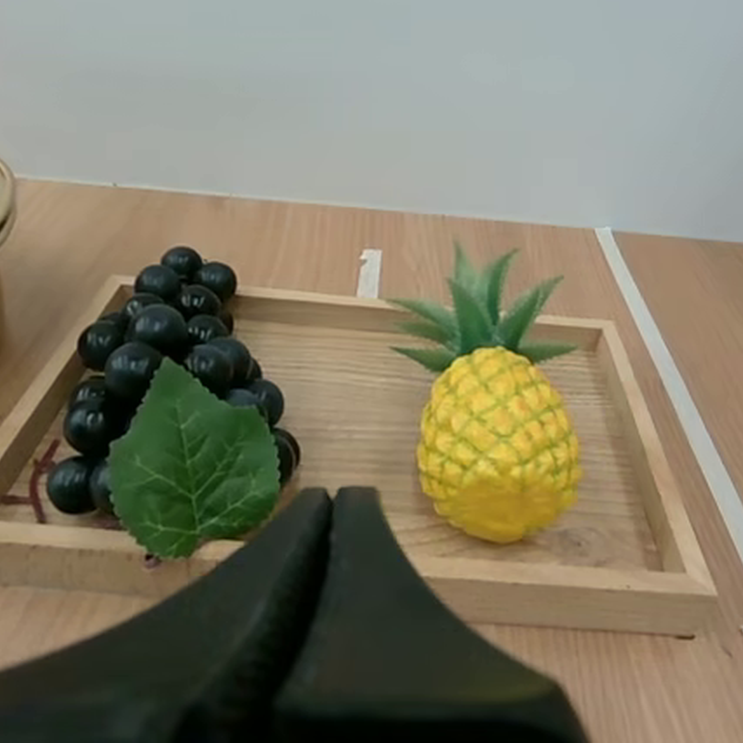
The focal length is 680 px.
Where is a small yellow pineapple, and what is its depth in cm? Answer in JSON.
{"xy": [495, 435], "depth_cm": 21.9}
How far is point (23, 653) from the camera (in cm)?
21.1
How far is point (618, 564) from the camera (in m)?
0.250
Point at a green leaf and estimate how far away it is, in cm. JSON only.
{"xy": [192, 460], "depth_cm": 21.7}
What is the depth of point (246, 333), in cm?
33.9
